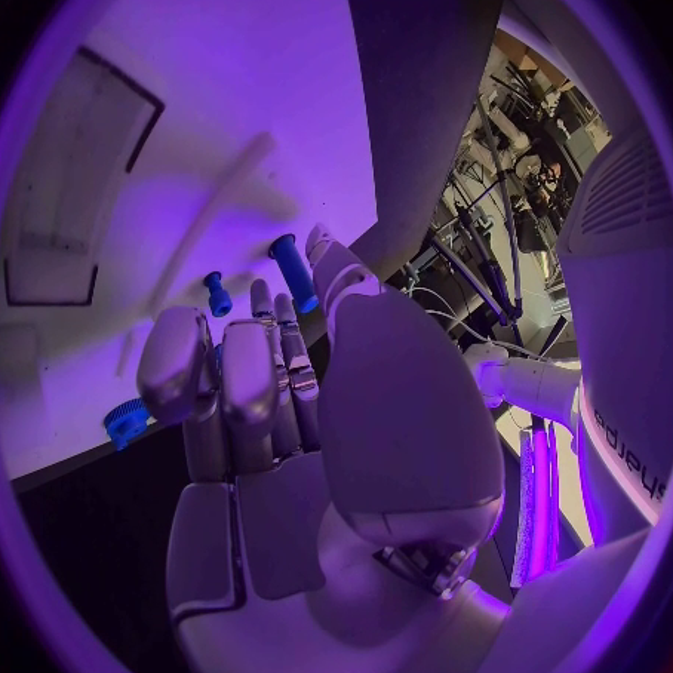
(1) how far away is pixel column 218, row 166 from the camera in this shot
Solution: 0.064 metres
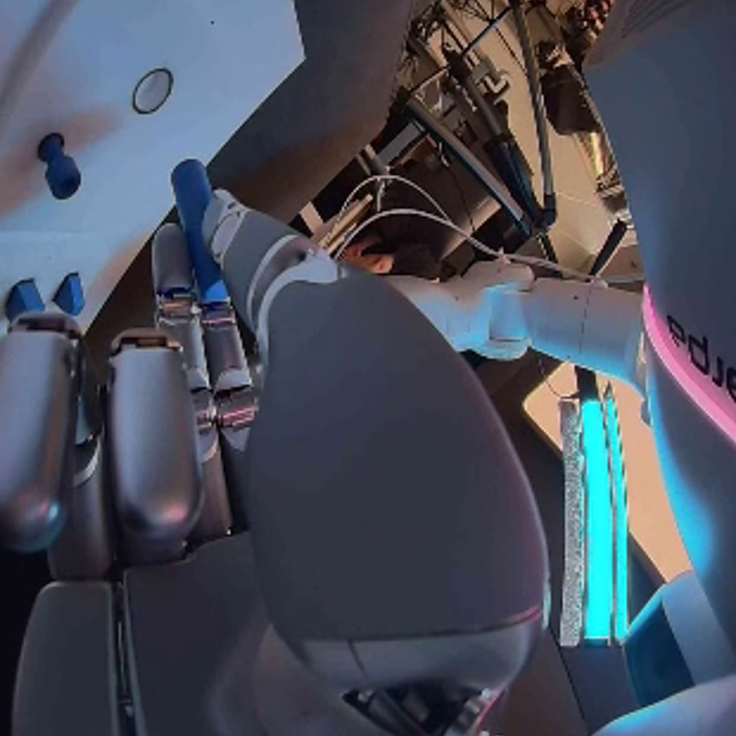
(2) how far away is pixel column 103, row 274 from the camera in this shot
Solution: 0.183 metres
